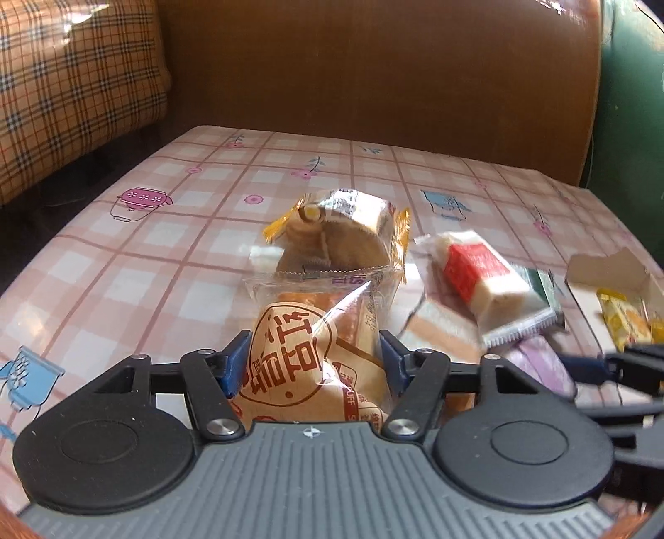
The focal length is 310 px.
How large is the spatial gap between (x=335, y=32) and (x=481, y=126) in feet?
1.788

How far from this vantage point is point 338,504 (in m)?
0.041

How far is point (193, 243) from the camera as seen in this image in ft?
0.805

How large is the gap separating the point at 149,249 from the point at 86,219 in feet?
0.405

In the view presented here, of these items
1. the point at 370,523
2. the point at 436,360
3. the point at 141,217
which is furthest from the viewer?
the point at 141,217

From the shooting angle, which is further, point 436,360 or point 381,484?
point 436,360

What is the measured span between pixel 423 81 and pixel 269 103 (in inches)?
18.96

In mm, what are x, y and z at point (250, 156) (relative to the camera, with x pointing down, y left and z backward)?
(-154, 103, -405)

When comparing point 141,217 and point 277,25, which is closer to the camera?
point 141,217

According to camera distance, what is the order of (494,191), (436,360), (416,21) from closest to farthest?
(436,360), (494,191), (416,21)

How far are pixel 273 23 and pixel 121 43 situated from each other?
0.471m

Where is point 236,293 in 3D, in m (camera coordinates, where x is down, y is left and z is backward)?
(0.018, 0.060, -0.205)

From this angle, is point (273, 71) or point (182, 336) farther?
point (273, 71)

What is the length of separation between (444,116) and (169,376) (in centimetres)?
100.0

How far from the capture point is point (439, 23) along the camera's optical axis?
67.4 cm

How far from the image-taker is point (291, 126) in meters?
0.903

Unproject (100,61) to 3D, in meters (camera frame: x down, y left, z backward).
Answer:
(-0.524, 0.571, -0.492)

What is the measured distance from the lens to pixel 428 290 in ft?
0.714

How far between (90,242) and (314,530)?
30.8cm

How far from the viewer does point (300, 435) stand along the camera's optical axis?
6.1 cm

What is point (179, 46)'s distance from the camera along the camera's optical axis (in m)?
0.769

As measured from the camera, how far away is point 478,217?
12.67 inches

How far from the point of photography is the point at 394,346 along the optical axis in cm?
11.7
